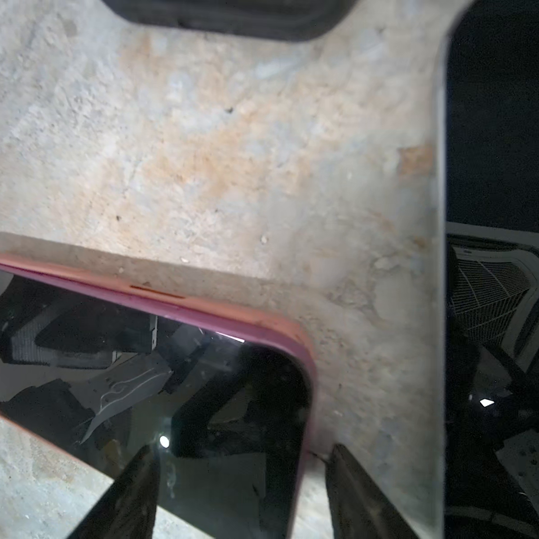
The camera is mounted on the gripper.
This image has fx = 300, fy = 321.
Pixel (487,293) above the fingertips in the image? Yes
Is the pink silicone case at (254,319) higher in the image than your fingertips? Yes
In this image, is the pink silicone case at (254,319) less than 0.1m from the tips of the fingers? Yes
